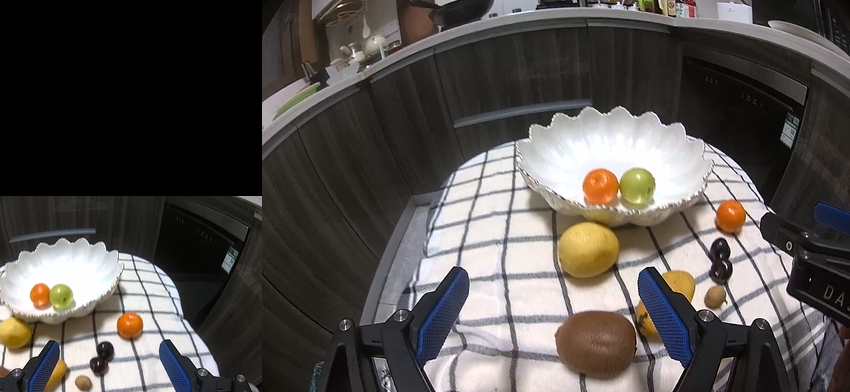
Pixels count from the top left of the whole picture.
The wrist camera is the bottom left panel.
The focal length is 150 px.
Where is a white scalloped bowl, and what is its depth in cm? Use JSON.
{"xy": [14, 274], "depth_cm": 32.1}
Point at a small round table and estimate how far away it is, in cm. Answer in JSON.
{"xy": [155, 291], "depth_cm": 35.8}
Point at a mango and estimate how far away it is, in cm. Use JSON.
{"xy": [58, 372], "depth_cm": 18.5}
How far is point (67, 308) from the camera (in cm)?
29.7
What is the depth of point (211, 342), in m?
0.470
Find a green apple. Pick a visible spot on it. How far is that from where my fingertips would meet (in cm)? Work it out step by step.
Where the fingertips would meet: pixel (110, 342), depth ≈ 12.9 cm
Green apple: pixel (60, 296), depth ≈ 27.2 cm
Forward = object depth - fingertip depth = 27.2 - 12.9 = 14.3 cm
Right of the fingertips ≈ -9.2 cm
Down from the fingertips ≈ -4.6 cm
Total distance = sqrt(forward^2 + right^2 + down^2) = sqrt(14.3^2 + (-9.2)^2 + (-4.6)^2) = 17.6 cm
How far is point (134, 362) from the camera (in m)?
0.228
